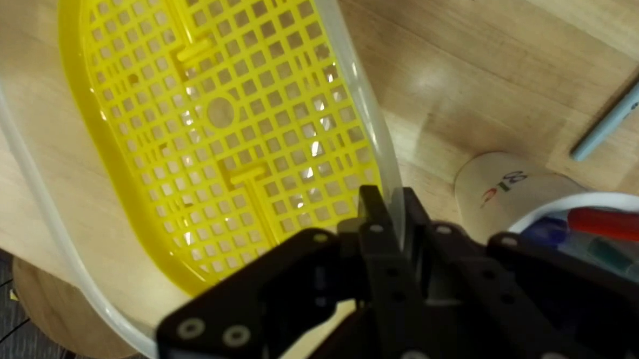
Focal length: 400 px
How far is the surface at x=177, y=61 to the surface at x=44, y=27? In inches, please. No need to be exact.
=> 7 inches.
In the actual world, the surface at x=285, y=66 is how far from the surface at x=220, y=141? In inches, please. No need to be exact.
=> 2 inches.
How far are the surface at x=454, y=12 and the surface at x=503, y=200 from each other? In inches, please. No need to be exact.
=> 5 inches.
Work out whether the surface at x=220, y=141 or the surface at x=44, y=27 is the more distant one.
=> The surface at x=44, y=27.
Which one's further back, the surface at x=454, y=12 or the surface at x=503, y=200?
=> The surface at x=454, y=12.
